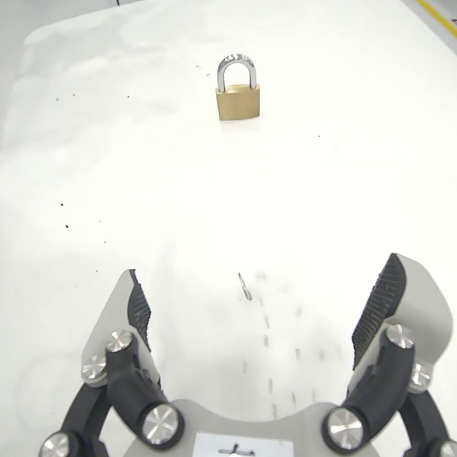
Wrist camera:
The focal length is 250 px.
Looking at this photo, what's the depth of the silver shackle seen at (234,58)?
Roughly 22.5cm from the viewpoint.
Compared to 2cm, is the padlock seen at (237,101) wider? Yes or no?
Yes
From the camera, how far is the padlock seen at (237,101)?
Approximately 25.5cm.
